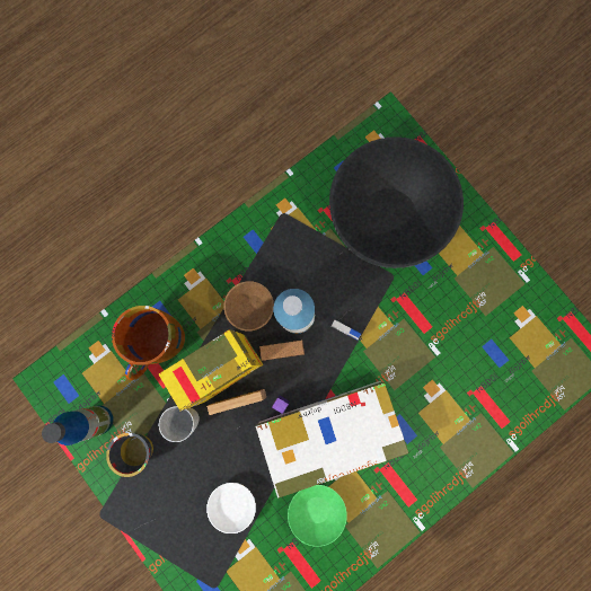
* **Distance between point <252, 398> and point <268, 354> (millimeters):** 88
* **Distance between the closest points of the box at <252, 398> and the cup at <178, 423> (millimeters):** 27
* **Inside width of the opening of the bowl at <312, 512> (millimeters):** 102
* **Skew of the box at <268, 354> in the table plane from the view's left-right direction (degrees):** 8
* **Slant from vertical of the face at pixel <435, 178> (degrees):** 28
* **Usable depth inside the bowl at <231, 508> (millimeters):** 22
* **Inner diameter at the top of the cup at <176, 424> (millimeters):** 57
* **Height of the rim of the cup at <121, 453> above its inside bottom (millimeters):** 51
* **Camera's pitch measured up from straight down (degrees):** 8
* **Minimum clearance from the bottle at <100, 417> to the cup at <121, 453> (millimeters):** 29
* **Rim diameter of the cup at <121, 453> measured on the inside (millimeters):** 66
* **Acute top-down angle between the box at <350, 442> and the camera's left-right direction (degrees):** 18
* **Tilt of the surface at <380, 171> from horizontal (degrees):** 47
